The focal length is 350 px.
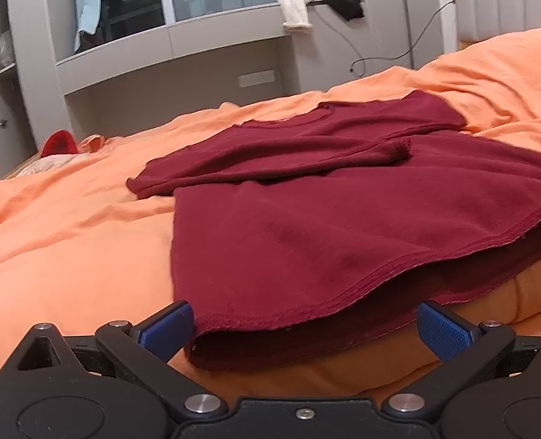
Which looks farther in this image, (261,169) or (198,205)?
(261,169)

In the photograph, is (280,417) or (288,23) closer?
(280,417)

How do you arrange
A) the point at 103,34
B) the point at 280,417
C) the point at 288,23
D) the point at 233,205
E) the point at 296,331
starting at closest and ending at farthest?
the point at 280,417, the point at 296,331, the point at 233,205, the point at 288,23, the point at 103,34

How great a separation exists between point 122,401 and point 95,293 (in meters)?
0.171

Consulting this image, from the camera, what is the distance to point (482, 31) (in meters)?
1.211

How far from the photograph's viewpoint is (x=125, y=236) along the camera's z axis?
0.916 feet

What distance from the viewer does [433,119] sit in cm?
46.9

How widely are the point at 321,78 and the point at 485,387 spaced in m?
2.014

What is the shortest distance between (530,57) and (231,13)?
5.124 ft

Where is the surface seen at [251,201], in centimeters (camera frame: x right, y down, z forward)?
(-1.6, -1.5, 29.4)

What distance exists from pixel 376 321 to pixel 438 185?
0.130 metres

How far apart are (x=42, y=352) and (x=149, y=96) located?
2.450m

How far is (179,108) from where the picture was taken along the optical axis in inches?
90.65

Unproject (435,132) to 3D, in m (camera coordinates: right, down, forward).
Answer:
(0.221, -0.119, 0.420)

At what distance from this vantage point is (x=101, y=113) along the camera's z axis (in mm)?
2196

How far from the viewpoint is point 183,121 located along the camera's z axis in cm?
125.6

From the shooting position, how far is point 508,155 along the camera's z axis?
0.289 metres

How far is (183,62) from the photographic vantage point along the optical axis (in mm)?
2170

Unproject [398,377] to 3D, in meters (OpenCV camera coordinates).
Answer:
(0.077, 0.098, 0.188)

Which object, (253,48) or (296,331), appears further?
(253,48)

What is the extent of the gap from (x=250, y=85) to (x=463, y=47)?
4.738 feet

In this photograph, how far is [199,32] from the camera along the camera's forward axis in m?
1.667

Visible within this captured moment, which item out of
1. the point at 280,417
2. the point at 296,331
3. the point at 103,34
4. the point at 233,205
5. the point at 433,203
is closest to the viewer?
the point at 280,417
